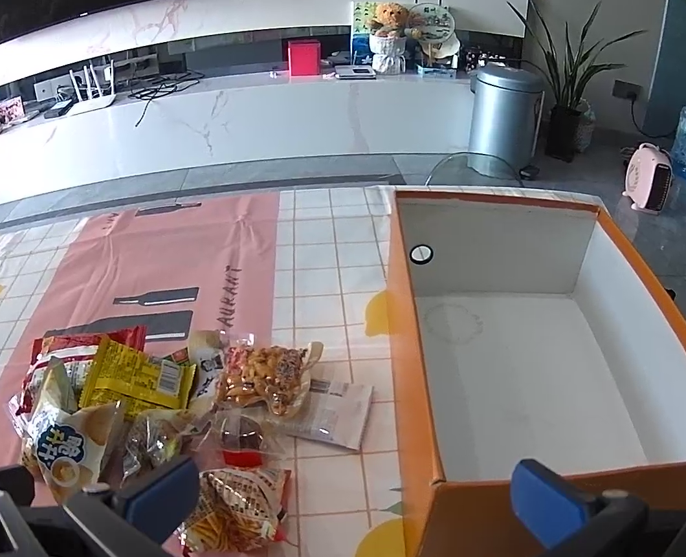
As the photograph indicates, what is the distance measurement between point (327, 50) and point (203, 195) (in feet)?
2.729

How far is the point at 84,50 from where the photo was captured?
5.507ft

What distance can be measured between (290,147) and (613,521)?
1859mm

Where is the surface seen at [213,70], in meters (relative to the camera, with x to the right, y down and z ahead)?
(-0.540, -0.893, 1.873)

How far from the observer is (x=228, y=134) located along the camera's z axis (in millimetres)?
1764

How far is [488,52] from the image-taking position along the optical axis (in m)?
1.877

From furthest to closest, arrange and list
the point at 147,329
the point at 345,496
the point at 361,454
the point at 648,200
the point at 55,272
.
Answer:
the point at 648,200
the point at 55,272
the point at 147,329
the point at 361,454
the point at 345,496

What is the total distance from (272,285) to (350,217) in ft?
0.520

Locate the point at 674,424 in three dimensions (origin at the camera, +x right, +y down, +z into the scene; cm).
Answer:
(25.4, 10.2, 29.5)

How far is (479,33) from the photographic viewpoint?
1.841 m

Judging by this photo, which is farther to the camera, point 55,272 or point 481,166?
point 481,166

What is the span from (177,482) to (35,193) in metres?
2.106

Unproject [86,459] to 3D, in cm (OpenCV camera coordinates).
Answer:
(-19.0, 12.6, 30.1)

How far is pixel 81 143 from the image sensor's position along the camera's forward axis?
1664mm

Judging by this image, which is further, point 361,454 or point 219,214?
point 219,214

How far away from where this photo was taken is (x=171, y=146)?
174.7 centimetres

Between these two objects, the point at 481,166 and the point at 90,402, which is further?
the point at 481,166

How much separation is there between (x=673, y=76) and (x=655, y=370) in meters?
2.434

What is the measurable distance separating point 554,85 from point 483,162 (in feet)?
1.819

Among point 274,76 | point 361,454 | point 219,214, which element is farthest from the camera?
point 274,76

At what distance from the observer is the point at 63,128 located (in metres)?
1.618

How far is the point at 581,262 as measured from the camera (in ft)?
1.557

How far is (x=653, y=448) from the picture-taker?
0.319m
